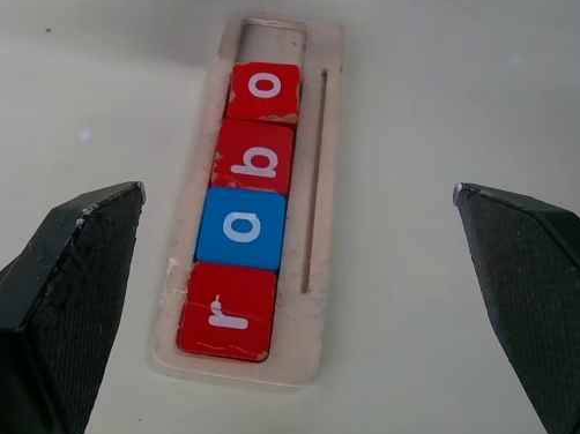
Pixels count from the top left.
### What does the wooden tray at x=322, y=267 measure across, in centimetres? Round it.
6 cm.

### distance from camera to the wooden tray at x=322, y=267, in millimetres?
171 mm.

